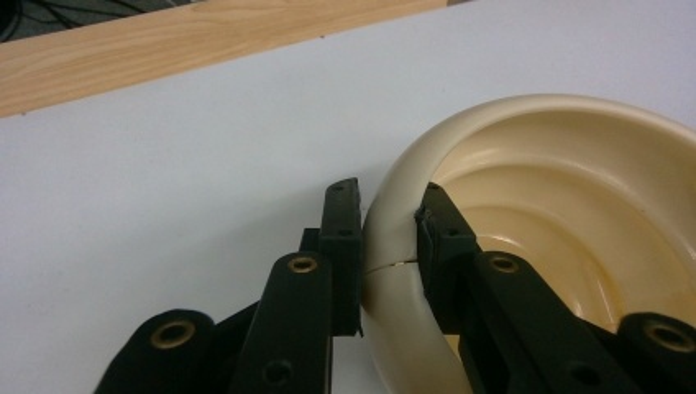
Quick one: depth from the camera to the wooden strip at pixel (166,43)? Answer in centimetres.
27.9 centimetres
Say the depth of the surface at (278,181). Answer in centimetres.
20.8 centimetres
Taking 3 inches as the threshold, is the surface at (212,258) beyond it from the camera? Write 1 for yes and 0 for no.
1
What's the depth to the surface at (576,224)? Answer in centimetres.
15.4 centimetres
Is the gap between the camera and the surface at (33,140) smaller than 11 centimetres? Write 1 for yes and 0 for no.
0
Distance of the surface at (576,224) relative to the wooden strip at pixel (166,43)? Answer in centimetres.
30.3 centimetres
